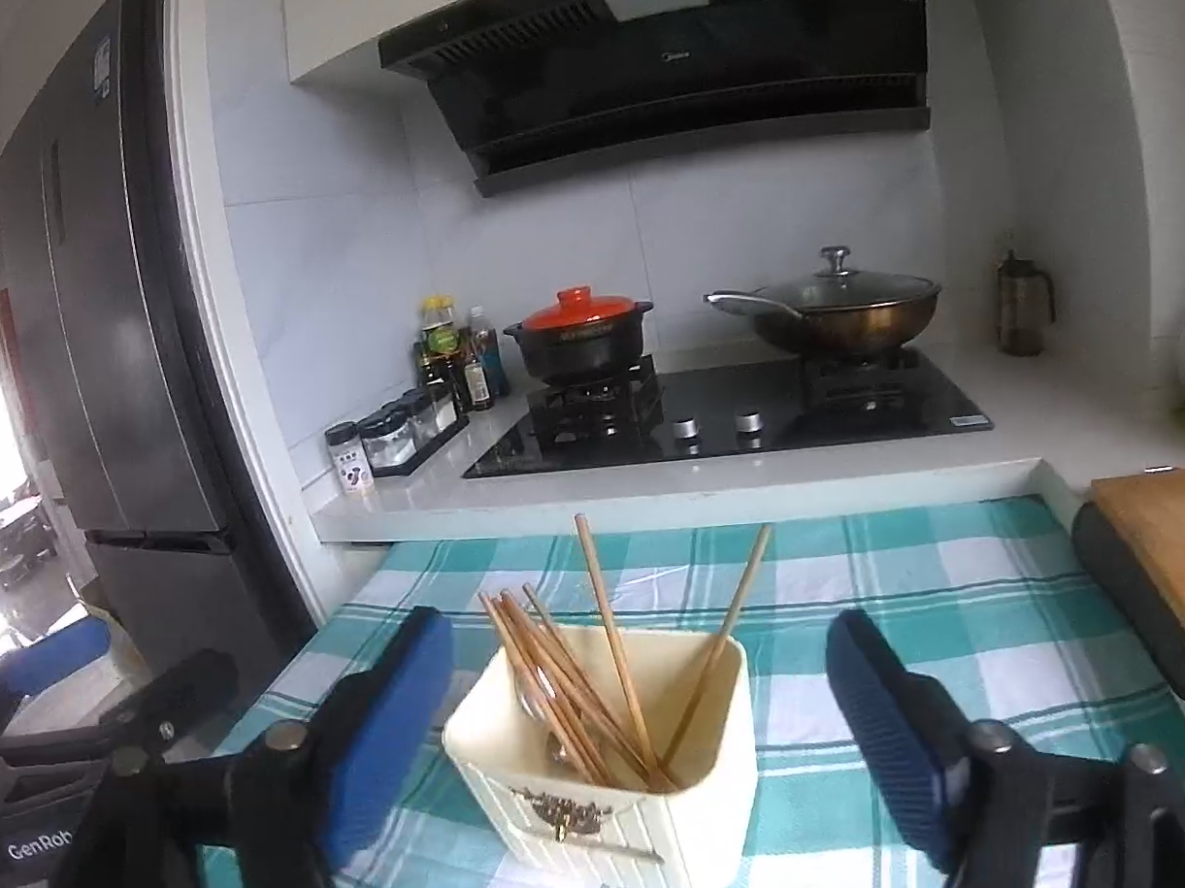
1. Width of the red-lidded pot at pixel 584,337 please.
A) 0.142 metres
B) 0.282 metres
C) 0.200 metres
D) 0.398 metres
C
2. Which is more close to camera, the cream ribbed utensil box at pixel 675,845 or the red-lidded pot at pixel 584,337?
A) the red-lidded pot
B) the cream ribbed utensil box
B
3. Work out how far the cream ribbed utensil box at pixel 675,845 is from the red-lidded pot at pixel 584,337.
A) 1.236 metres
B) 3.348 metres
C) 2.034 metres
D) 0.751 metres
D
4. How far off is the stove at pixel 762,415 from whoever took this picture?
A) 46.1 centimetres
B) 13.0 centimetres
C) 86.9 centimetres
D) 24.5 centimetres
C
